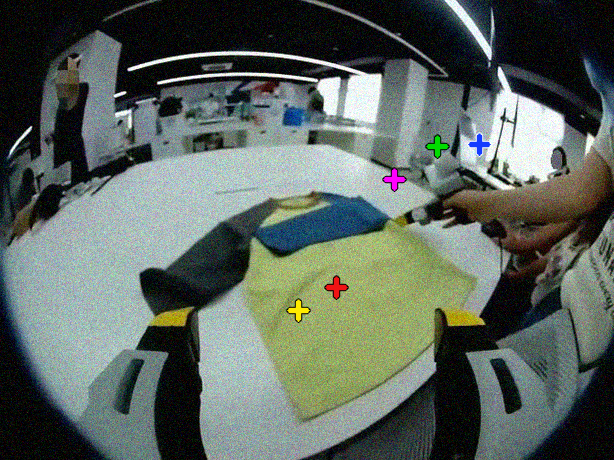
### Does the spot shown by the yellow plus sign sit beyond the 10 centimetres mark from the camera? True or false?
true

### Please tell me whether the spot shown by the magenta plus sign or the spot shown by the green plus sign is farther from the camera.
the spot shown by the green plus sign

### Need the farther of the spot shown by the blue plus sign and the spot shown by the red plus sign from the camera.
the spot shown by the blue plus sign

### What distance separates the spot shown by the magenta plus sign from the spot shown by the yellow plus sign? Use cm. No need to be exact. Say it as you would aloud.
seventy centimetres

